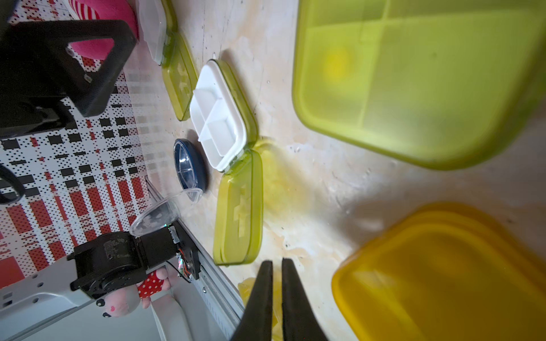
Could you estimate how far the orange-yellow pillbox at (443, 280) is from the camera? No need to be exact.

61 mm

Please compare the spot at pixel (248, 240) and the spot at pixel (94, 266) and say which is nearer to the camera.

the spot at pixel (248, 240)

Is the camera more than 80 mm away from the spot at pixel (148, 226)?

yes

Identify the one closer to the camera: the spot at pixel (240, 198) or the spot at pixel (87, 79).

the spot at pixel (240, 198)

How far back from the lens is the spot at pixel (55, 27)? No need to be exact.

141 mm

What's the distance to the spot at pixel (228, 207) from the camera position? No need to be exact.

151 mm

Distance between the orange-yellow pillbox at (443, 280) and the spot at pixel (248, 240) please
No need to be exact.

84 mm

